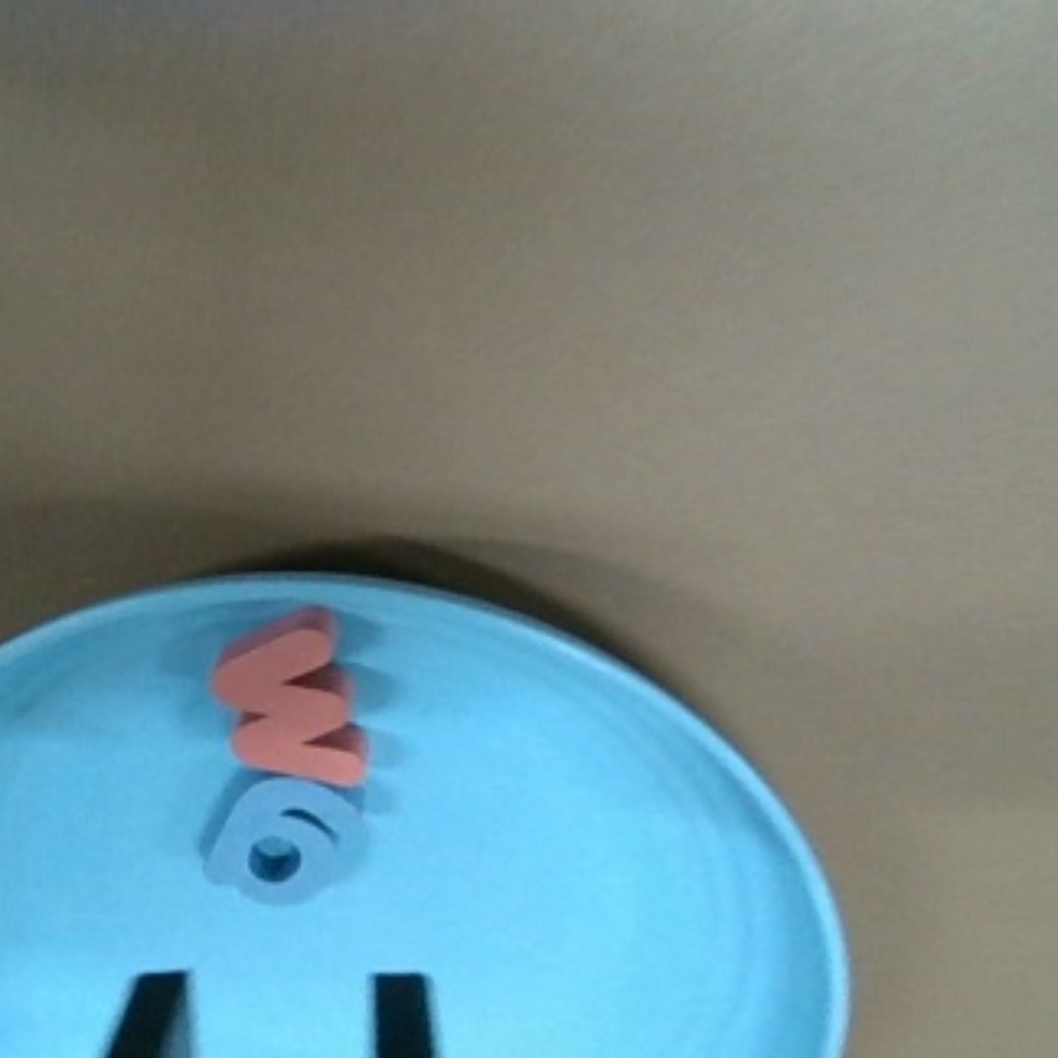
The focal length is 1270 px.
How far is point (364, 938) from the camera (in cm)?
26.3
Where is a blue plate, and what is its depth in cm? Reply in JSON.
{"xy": [618, 935], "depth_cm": 25.5}
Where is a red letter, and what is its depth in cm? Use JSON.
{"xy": [292, 700], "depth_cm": 22.7}
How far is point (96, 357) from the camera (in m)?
0.208
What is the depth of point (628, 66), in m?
0.179
